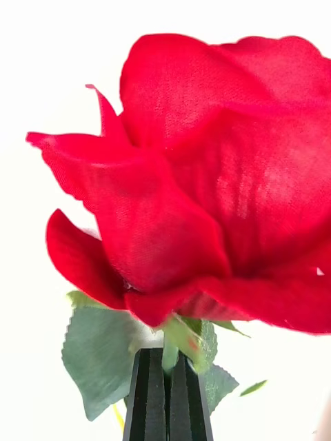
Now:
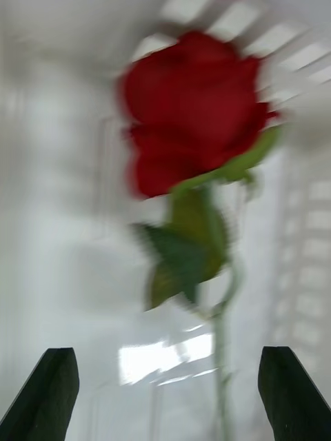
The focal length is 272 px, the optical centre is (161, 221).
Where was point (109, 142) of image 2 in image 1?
out of view
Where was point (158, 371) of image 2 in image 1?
out of view
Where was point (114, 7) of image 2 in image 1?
out of view
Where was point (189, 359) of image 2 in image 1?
out of view
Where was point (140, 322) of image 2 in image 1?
out of view
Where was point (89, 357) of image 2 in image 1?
out of view
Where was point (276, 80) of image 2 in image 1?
out of view
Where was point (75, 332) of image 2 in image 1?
out of view
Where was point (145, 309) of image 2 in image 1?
out of view
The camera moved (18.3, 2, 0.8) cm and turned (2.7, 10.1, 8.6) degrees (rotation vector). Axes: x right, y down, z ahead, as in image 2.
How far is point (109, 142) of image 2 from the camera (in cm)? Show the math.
Match in image 1: out of view, so can't triangulate
Depth ≈ 16.9 cm
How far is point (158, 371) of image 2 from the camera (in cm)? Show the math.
Match in image 1: out of view, so can't triangulate
Depth ≈ 20.0 cm
